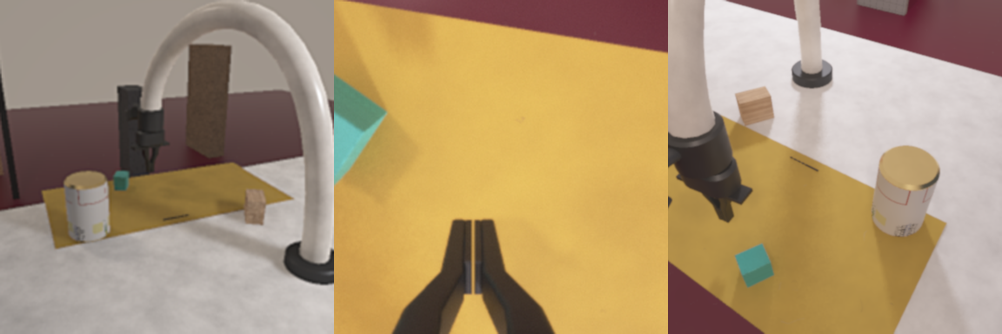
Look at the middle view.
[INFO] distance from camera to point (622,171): 16.8 cm.
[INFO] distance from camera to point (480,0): 70.5 cm.
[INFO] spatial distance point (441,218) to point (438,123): 5.0 cm.
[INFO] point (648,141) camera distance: 16.4 cm.
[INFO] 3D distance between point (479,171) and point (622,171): 6.9 cm.
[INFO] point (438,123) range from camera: 15.3 cm.
